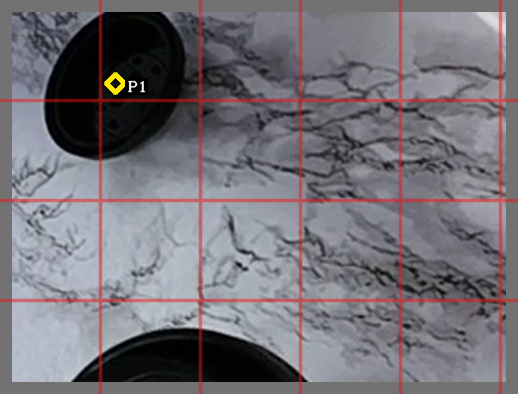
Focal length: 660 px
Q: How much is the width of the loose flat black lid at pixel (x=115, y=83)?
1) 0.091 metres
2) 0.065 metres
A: 1)
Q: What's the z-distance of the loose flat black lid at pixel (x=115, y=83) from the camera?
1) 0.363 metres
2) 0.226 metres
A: 1)
